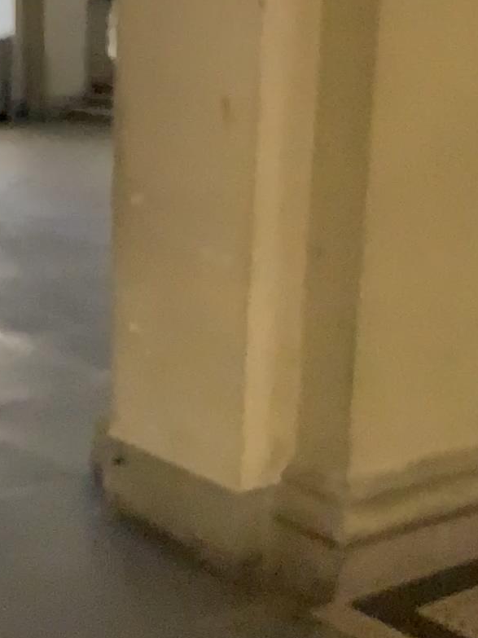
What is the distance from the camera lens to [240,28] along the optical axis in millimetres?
3071

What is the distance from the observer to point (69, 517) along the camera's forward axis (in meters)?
3.66

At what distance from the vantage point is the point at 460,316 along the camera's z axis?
339 cm

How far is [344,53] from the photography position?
10.2ft

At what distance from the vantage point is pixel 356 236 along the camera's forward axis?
320 centimetres

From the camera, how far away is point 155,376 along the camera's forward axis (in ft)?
11.5

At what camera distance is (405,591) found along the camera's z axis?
128 inches

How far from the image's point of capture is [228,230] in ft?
10.5

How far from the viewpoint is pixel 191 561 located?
11.2 ft
